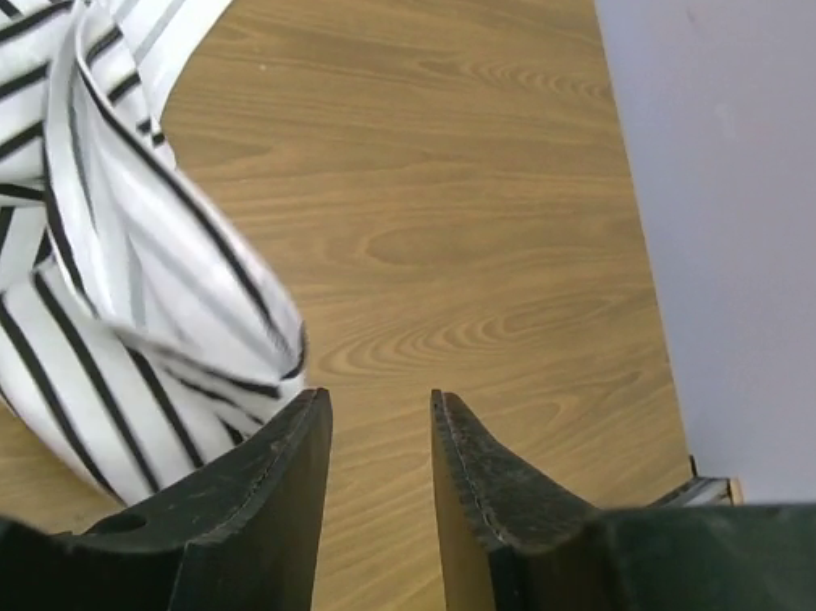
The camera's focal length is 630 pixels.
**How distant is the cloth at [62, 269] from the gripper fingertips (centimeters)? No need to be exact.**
About 18 centimeters straight-line.

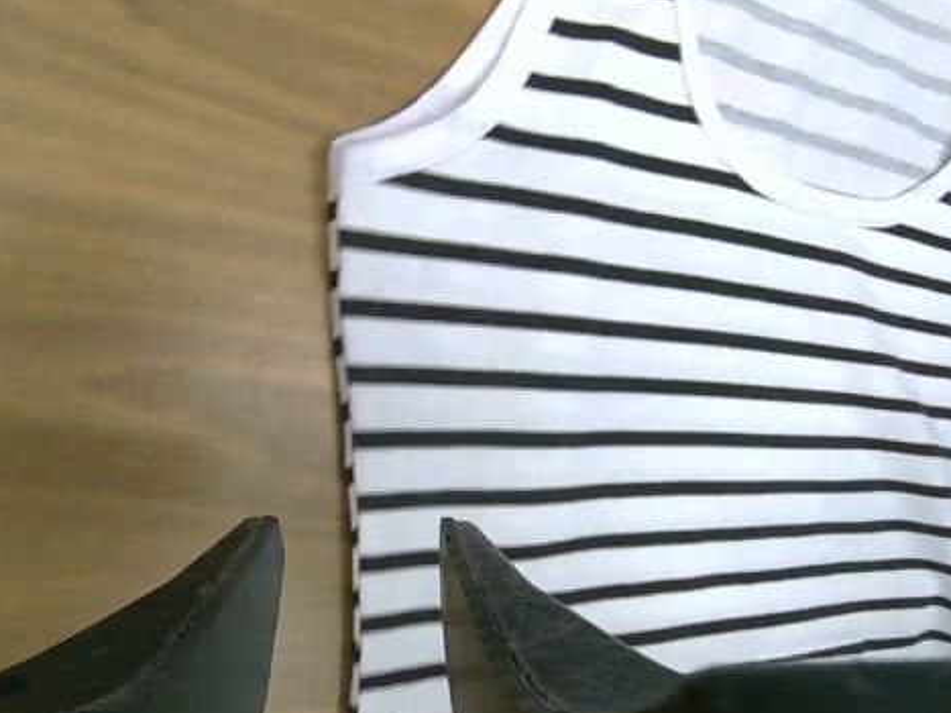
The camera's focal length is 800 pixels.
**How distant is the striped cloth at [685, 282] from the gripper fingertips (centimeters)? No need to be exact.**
About 18 centimeters straight-line.

